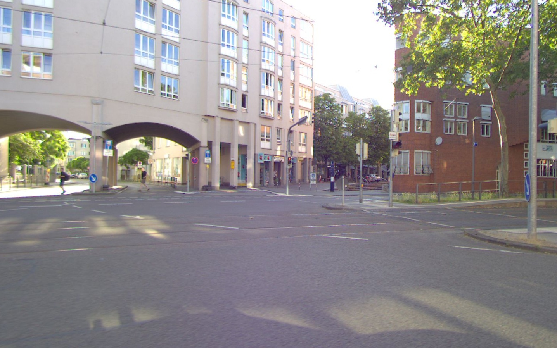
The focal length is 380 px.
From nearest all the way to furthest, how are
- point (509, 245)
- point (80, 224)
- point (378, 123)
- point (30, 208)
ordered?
point (509, 245) → point (80, 224) → point (30, 208) → point (378, 123)

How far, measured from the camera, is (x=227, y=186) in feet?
119

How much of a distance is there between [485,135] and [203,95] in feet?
98.7

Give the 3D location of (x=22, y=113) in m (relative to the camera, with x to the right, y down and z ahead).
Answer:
(-19.72, -4.47, 30.15)

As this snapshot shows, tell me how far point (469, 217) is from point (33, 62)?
29412mm

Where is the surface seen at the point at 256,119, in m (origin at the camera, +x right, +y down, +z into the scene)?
(-2.31, -5.55, 40.30)

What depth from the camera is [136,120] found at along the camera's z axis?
104 ft

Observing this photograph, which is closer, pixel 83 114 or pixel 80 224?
pixel 80 224

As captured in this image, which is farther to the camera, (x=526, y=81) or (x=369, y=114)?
(x=369, y=114)

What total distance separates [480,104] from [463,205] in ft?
90.2

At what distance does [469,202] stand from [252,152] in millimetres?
24963

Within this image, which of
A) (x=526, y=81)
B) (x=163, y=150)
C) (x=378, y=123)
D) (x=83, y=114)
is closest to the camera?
(x=526, y=81)

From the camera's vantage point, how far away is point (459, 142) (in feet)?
130

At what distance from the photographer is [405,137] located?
1504 inches

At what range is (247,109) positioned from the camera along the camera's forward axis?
128 feet

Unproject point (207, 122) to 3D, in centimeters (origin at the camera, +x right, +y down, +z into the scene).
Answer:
(-653, -460, 3547)

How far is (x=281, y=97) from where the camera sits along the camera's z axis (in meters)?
43.6

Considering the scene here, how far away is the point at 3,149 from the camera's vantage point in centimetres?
3818

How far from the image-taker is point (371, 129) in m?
72.2

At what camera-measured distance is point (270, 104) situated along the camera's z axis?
41.9m

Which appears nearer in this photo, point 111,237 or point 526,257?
point 526,257

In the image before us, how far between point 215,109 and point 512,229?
29.5 meters

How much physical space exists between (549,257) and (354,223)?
4.99m
